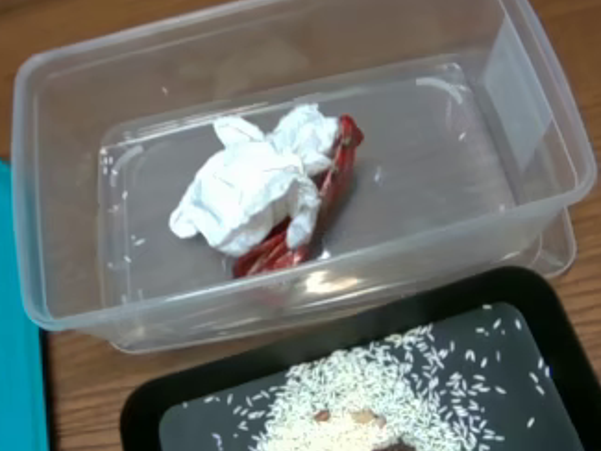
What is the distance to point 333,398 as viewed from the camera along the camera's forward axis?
0.38m

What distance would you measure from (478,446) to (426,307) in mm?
90

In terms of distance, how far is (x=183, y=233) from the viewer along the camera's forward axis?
425 mm

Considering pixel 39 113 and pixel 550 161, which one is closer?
pixel 550 161

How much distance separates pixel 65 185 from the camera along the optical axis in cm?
40.5

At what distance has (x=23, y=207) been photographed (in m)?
0.34

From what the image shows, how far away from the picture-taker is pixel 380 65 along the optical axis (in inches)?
18.34

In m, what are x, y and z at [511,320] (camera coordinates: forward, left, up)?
(0.386, -0.136, -0.062)

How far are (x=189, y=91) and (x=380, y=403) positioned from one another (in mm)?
259

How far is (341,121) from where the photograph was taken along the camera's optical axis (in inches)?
15.81

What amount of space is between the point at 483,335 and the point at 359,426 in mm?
99

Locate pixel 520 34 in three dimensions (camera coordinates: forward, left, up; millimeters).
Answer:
(368, -132, 114)

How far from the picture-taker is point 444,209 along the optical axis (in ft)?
1.39

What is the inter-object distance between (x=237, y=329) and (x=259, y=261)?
0.05 metres

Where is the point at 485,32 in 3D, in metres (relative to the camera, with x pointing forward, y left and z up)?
(0.414, -0.124, 0.129)

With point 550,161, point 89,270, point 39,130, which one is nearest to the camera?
point 550,161

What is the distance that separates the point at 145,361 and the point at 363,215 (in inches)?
7.22

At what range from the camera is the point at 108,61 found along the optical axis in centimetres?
39.4

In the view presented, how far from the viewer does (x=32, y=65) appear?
1.249 ft

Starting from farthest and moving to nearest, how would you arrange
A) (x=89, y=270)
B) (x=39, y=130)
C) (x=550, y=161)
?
1. (x=89, y=270)
2. (x=39, y=130)
3. (x=550, y=161)

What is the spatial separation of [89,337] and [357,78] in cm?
27.7

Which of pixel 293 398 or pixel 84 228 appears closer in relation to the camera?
pixel 293 398
